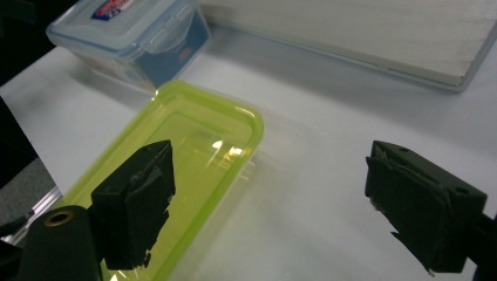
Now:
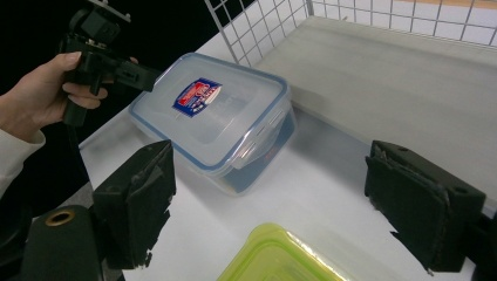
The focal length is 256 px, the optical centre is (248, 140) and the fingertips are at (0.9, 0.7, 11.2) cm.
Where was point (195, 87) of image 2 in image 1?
[112, 1]
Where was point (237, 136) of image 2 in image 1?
[147, 25]
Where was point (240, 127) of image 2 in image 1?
[150, 18]
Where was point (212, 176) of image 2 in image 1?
[124, 59]
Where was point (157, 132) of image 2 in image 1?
[75, 39]
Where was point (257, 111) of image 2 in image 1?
[165, 6]
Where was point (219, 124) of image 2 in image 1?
[131, 21]
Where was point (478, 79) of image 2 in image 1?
out of view
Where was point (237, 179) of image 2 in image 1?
[152, 71]
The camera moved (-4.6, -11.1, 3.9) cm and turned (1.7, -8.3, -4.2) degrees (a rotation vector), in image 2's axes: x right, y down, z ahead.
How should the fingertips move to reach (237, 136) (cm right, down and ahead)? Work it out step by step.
Same point in image 1: (147, 25)
Lens distortion: small
With the camera's turn undone = (147, 25) rotated by (-1.7, 8.3, 4.2) degrees = (197, 33)
Parallax in y = 33 - 136 = -103 px
Pixels from centre = 33 - 140 = -107 px
Depth = (focal length · move down - pixels from centre · move ahead) / parallax = (256 · (-11.1) - (-107) · 3.9) / (-103) = (-2841.6 - (-417.3)) / (-103) = -2424.3 / (-103) = 23.5 cm
Right of the camera = (x - centre x) · depth / focal length = (237 - 248) · 23.5 / 256 = -1.0 cm
Down from the camera = (y - centre y) · depth / focal length = (136 - 140) · 23.5 / 256 = -0.4 cm
From the fingertips = (right, down, depth) - fingertips = (-1.0, -0.4, 23.5) - (0.9, 0.7, 11.2) = (-1.9, -1.1, 12.3) cm
Would closing now pinch that exact spot? no
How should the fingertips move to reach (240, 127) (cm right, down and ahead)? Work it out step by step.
Same point in image 1: (150, 18)
Lens distortion: small
With the camera's turn undone = (150, 18) rotated by (-1.7, 8.3, 4.2) degrees = (200, 27)
Parallax in y = 27 - 127 = -100 px
Pixels from centre = 27 - 140 = -113 px
Depth = (focal length · move down - pixels from centre · move ahead) / parallax = (256 · (-11.1) - (-113) · 3.9) / (-100) = (-2841.6 - (-440.7)) / (-100) = -2400.9 / (-100) = 24.0 cm
Right of the camera = (x - centre x) · depth / focal length = (240 - 248) · 24.0 / 256 = -0.8 cm
Down from the camera = (y - centre y) · depth / focal length = (127 - 140) · 24.0 / 256 = -1.2 cm
From the fingertips = (right, down, depth) - fingertips = (-0.8, -1.2, 24.0) - (0.9, 0.7, 11.2) = (-1.7, -1.9, 12.8) cm
Would closing now pinch that exact spot? no
